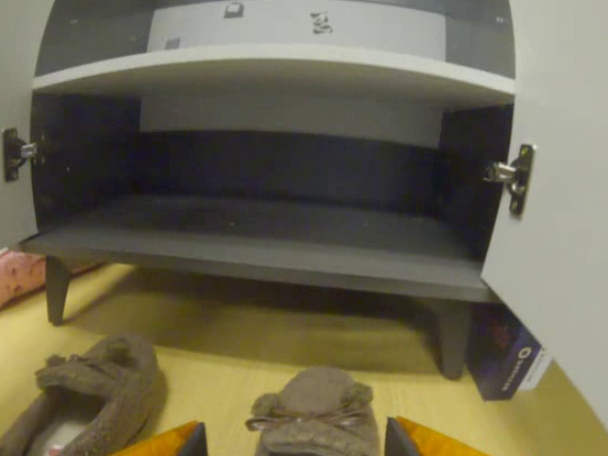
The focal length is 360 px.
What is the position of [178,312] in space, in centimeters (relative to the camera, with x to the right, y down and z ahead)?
(-15.5, 11.5, 40.2)

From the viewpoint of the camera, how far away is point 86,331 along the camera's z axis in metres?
0.337

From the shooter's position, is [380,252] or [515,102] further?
[380,252]

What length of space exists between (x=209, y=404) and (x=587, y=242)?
314 millimetres

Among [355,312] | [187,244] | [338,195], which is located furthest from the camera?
[338,195]

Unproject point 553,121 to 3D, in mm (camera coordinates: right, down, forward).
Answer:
(173, -94, 192)

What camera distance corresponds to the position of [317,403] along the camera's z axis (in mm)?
190

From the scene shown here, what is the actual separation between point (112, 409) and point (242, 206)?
13.70 inches

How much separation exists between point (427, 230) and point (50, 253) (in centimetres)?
42.9

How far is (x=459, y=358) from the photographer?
305 mm

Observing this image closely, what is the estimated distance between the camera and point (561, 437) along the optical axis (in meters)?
0.209

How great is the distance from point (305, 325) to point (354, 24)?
1.747 ft

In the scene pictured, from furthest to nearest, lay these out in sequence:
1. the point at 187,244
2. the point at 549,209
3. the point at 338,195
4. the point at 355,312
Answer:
1. the point at 338,195
2. the point at 355,312
3. the point at 187,244
4. the point at 549,209

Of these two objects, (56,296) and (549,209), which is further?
(56,296)

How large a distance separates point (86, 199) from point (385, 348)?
0.444 meters

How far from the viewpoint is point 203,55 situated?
25.0 centimetres

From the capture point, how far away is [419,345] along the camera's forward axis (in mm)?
368

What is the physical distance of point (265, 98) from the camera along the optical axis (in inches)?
20.52

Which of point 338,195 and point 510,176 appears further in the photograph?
point 338,195

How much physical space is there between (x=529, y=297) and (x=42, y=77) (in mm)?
489

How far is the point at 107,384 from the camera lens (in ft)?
0.616

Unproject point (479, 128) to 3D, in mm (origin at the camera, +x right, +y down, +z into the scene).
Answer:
(200, -138, 358)

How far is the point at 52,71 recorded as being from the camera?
30.5 centimetres
